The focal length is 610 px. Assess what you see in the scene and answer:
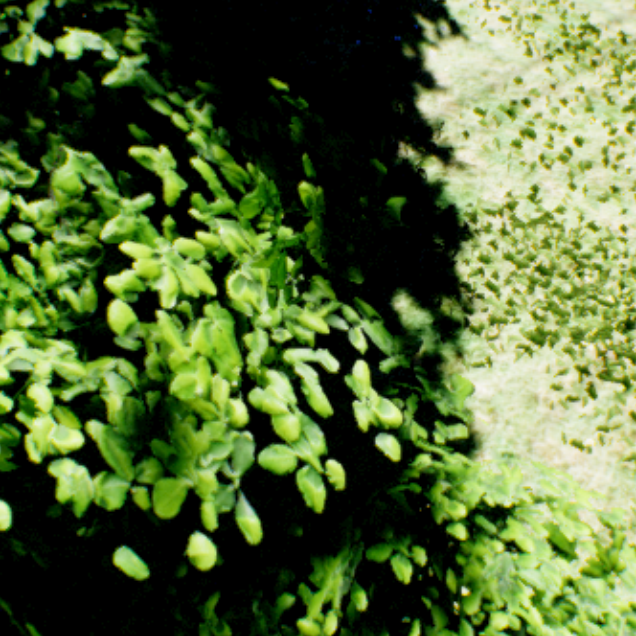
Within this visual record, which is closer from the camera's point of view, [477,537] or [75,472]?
[75,472]

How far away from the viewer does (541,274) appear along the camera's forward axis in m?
5.02

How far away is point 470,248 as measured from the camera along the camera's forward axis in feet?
16.6

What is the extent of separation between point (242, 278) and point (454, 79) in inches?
221

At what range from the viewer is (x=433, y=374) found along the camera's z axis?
437cm

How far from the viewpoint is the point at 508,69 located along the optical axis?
6.53m

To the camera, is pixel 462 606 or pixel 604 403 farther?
pixel 604 403

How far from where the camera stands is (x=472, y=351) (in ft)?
14.8

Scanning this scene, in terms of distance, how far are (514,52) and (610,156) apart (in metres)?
1.73

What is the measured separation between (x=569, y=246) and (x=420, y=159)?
1.55 meters

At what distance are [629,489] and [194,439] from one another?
12.3 ft

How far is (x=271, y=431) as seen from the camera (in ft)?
5.41

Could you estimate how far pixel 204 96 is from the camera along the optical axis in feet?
5.52

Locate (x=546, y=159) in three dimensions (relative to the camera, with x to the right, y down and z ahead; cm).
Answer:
(229, -158, 582)

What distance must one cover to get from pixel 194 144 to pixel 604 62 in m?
7.11

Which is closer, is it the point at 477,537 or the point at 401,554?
the point at 401,554

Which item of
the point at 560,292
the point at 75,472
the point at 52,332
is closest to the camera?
the point at 75,472

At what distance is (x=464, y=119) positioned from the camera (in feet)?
19.5

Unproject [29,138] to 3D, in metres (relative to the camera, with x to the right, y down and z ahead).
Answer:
(-0.84, -0.53, 1.84)

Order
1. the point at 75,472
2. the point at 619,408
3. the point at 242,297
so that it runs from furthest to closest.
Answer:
1. the point at 619,408
2. the point at 242,297
3. the point at 75,472

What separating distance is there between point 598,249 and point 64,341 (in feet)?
15.8

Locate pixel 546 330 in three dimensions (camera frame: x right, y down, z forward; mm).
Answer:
(1815, 84, 4710)

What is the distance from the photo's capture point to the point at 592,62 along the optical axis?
6853mm
